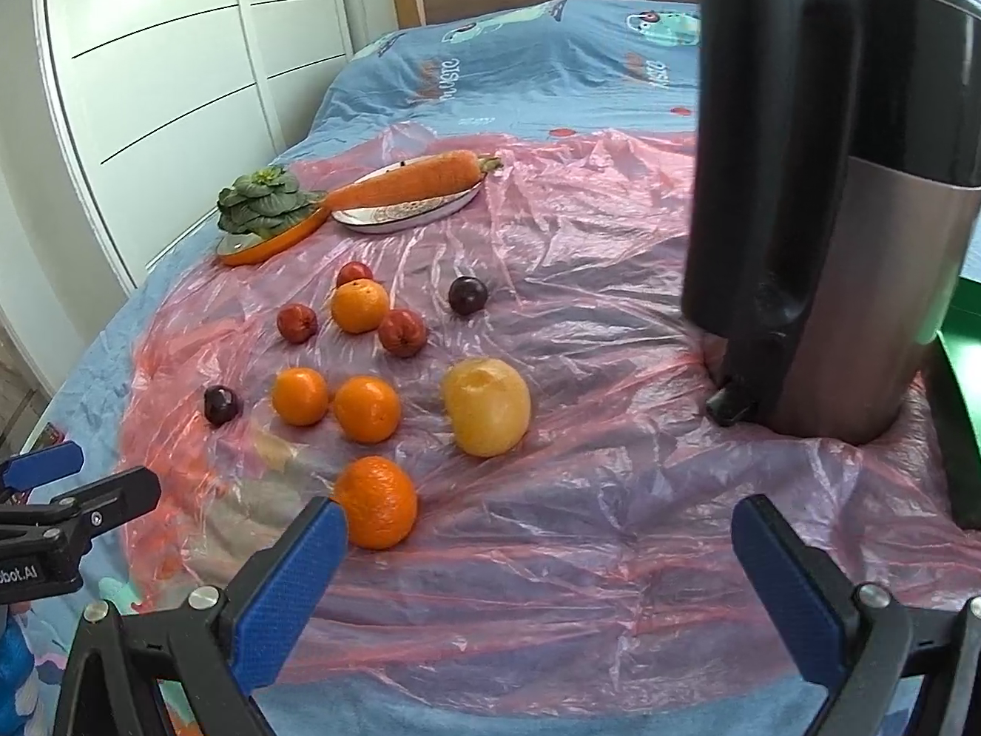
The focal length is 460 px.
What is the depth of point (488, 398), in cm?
22.3
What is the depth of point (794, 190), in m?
0.147
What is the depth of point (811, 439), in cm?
20.1
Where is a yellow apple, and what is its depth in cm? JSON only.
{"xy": [487, 407], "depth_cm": 22.3}
